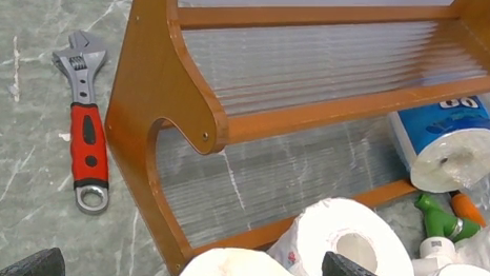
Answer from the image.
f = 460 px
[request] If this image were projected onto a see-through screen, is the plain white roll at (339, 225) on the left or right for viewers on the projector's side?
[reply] right
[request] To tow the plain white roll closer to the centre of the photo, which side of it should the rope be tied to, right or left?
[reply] left
